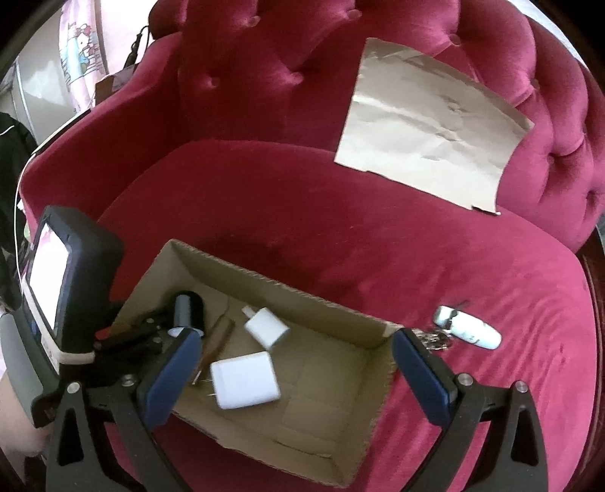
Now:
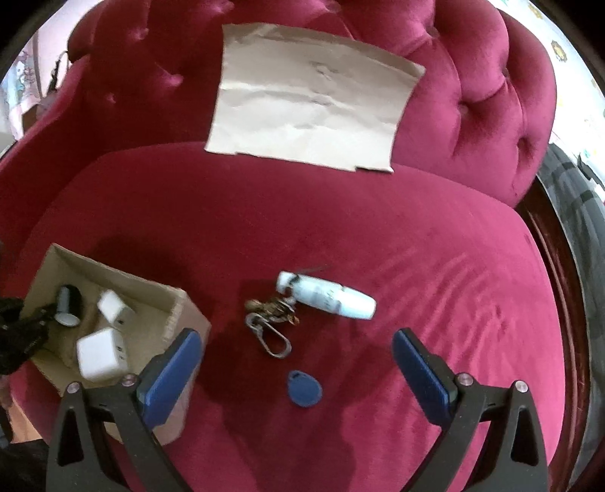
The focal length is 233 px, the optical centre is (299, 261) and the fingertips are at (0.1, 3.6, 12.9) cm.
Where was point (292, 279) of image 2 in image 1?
[452, 313]
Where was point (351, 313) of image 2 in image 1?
[484, 345]
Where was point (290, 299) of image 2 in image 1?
[448, 330]
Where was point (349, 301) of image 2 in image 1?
[486, 334]
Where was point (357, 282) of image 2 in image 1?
[484, 317]
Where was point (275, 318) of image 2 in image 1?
[434, 346]
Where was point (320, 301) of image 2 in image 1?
[468, 334]
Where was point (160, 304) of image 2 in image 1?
[337, 331]
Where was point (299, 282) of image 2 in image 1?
[456, 316]
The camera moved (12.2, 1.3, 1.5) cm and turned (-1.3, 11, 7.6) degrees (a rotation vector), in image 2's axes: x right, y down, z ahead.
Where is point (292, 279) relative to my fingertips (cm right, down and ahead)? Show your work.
Same point in image 1: (452, 313)
Lens distortion: too large to triangulate
Depth by eye ≈ 20.2 cm
Right of the camera = (x - centre x) × depth / focal length = (292 - 299) × 20.2 / 233 = -0.6 cm
Down from the camera = (y - centre y) × depth / focal length = (279 - 261) × 20.2 / 233 = 1.6 cm
Offset = (right, down, depth) - fingertips = (-0.6, 1.6, 20.2) - (0.1, 3.6, 12.9) = (-0.7, -2.0, 7.3) cm
Would the fingertips close on that exact spot? no
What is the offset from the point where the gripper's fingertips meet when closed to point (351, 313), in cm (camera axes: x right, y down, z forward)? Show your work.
Same point in image 1: (484, 345)
Lens distortion: too large to triangulate
Depth by eye ≈ 19.8 cm
Right of the camera ≈ 4.6 cm
Down from the camera ≈ 4.6 cm
Offset = (right, down, depth) - fingertips = (4.6, 4.6, 19.8) - (0.1, 3.6, 12.9) = (4.5, 1.0, 6.9) cm
Would the fingertips close on that exact spot? no
